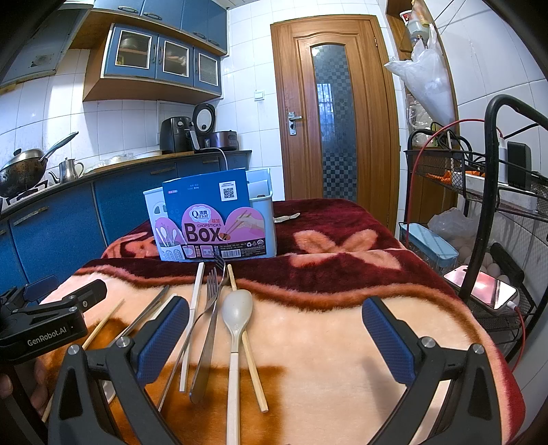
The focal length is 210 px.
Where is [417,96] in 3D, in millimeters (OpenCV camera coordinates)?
(481, -478, 461)

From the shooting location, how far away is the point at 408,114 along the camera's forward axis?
892 millimetres

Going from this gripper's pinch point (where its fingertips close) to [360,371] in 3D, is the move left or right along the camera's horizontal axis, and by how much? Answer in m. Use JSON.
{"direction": "right", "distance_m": 0.056}

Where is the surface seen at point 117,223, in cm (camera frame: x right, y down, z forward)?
(-61.9, -5.8, 66.0)

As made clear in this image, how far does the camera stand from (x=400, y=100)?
1.03 meters

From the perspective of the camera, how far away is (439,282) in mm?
176

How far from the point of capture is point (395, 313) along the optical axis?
155mm

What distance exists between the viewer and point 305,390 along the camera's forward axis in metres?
0.10

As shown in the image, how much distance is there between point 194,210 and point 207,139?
1388 mm

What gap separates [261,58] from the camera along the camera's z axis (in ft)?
4.01

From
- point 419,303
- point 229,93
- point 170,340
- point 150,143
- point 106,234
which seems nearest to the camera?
point 170,340

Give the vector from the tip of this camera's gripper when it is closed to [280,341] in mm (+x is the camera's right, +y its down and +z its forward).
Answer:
(4, 43, 18)

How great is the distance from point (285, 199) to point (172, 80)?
1.22 meters

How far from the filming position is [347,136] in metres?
1.28

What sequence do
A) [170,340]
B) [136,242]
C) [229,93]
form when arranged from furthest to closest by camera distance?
[229,93]
[136,242]
[170,340]

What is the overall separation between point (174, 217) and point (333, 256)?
221 mm

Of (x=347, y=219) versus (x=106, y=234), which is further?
(x=106, y=234)

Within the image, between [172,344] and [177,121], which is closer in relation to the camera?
[172,344]

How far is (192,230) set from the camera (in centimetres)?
26.6

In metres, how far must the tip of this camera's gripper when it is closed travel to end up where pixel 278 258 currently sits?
0.14

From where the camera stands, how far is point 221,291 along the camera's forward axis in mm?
212

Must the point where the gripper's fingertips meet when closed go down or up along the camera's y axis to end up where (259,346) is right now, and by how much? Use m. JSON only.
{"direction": "down", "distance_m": 0.046}

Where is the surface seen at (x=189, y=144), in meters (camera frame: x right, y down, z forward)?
(-0.546, -0.598, 1.178)

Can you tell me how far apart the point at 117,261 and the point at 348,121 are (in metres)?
1.49

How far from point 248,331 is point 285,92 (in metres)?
1.60

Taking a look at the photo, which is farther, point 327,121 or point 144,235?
point 327,121

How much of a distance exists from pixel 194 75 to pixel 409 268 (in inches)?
65.89
